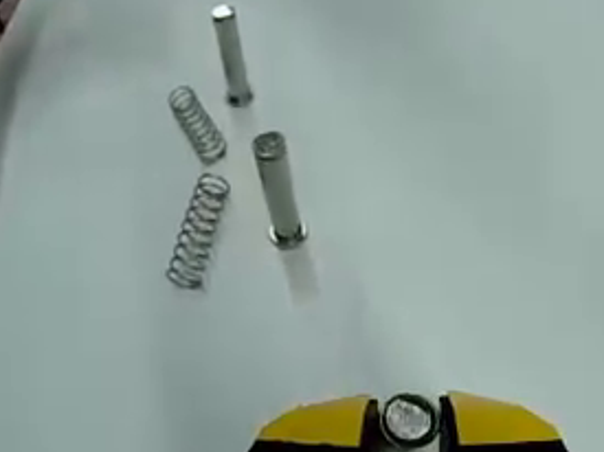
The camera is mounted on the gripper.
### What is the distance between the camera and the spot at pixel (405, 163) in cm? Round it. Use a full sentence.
The spot at pixel (405, 163) has a depth from the camera of 22 cm.

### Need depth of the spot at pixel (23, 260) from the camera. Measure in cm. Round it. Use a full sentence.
From the viewpoint of this photo, the spot at pixel (23, 260) is 21 cm away.

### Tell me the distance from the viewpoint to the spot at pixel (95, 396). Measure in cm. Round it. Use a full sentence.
The spot at pixel (95, 396) appears at a camera distance of 17 cm.

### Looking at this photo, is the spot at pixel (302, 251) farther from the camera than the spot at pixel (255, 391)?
Yes

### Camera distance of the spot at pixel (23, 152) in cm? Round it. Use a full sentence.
The distance between the lens and the spot at pixel (23, 152) is 26 cm.

